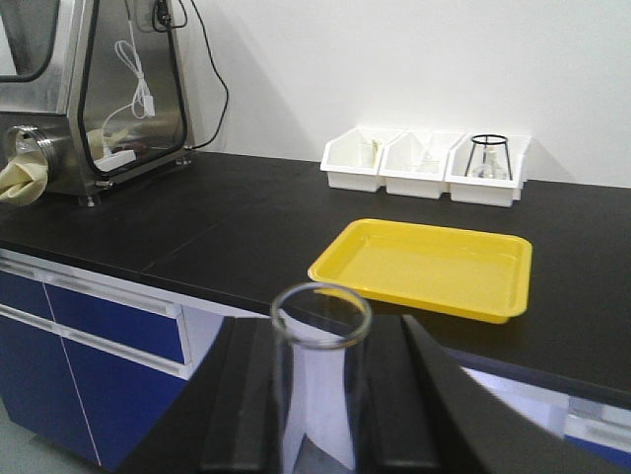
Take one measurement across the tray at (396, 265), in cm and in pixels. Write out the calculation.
True size ≈ 33.5 cm
Endpoints: (319, 256), (529, 282)
Size in the image = √((529 - 319)² + (282 - 256)²) = 212 px
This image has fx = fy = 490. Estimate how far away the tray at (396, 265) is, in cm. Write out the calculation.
Depth = focal length × true size / size in the image = 490 × 33.5 / 212 = 77.4 cm
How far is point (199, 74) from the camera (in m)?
1.596
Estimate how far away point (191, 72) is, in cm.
160.7
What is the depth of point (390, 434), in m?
0.081
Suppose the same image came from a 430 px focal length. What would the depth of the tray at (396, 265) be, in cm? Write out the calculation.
Depth = focal length × true size / size in the image = 430 × 33.5 / 212 = 67.9 cm
